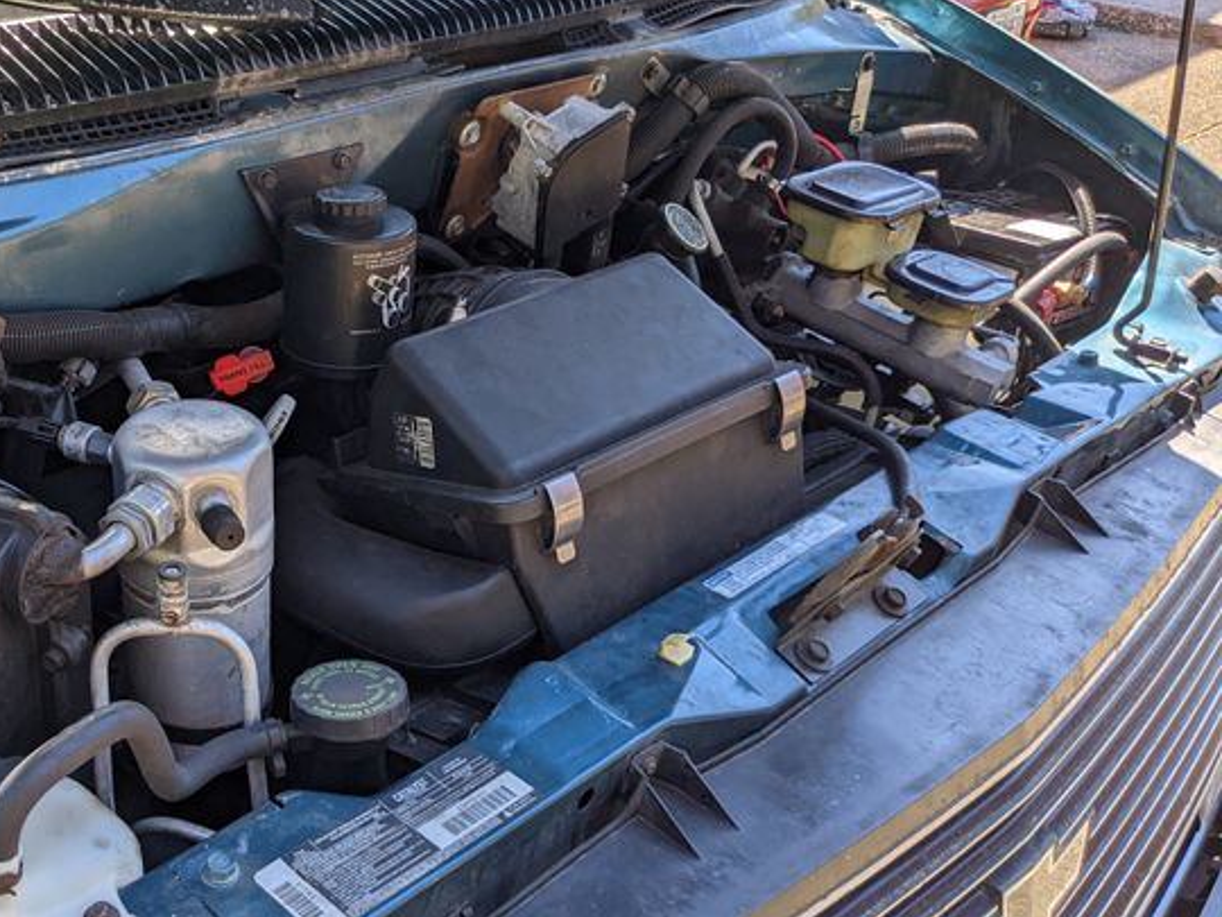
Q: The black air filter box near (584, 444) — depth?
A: 1647 millimetres
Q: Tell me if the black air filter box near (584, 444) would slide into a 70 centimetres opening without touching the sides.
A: yep
